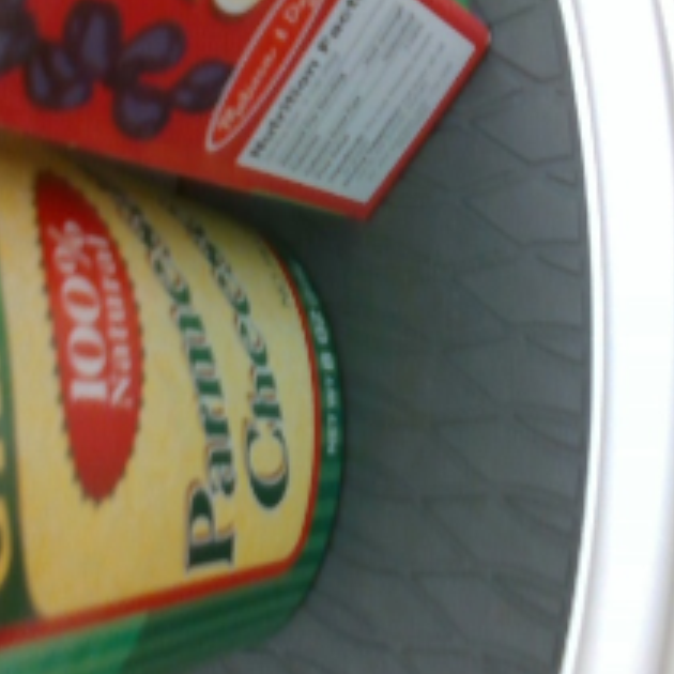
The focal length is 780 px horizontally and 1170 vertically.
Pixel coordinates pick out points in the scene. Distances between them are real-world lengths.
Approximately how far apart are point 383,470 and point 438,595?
1.9 cm

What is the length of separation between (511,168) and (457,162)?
11 mm

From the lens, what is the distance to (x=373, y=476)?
15.8cm

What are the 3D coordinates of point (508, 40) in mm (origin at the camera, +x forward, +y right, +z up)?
(145, 32, 36)

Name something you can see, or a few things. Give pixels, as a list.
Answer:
- Parmesan can (158, 457)

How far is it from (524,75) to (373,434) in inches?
2.14

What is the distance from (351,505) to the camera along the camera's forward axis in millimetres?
161

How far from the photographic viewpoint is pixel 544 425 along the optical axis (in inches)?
5.45

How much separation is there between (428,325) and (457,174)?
0.020 meters

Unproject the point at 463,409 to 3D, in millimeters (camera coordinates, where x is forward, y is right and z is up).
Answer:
(148, 24, -9)

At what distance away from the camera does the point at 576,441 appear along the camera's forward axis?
0.135 m

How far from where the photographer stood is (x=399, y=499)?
0.509 feet

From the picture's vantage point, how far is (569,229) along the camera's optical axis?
0.451 ft

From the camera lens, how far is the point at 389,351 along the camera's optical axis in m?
0.157

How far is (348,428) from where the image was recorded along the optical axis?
0.161m
